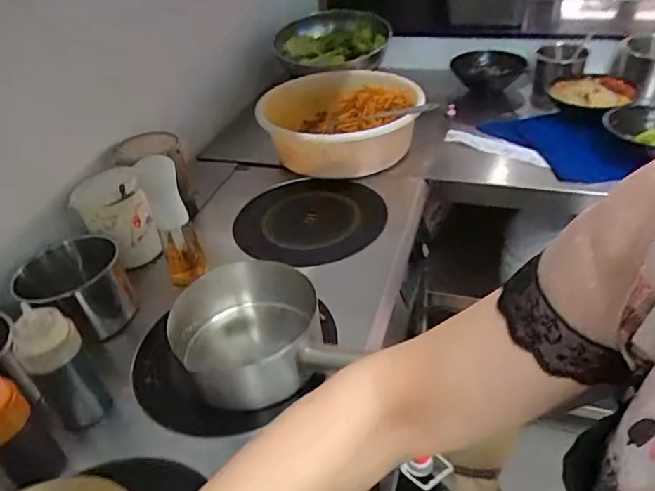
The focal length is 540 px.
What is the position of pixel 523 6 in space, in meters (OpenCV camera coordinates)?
(0.530, -0.647, 1.439)

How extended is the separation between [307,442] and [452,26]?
128.8cm

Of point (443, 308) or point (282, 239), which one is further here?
point (443, 308)

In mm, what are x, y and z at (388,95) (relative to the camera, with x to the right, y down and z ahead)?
(133, -326, 1164)

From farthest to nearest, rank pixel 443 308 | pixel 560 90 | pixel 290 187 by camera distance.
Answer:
pixel 443 308 > pixel 560 90 > pixel 290 187

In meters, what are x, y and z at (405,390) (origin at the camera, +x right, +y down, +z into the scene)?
(0.048, 0.090, 0.332)

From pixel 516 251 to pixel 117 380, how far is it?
35.67 inches

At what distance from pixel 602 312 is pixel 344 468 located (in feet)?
0.586

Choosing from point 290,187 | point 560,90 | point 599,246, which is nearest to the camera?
point 599,246

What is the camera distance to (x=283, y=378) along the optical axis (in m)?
0.663

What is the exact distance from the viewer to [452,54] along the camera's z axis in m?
1.352

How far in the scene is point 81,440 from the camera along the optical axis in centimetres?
67.2

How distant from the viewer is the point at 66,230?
82.6cm

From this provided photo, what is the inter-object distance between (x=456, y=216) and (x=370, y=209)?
307 millimetres

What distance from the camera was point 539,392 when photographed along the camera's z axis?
311 millimetres

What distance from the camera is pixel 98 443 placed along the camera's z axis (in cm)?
67.4

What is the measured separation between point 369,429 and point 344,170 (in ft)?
2.421

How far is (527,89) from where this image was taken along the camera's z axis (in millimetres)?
1332

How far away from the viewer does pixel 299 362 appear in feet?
2.169

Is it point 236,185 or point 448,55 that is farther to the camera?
point 448,55

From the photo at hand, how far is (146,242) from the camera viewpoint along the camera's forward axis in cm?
90.5

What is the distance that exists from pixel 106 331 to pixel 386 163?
604mm

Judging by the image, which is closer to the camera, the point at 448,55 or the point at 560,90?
the point at 560,90
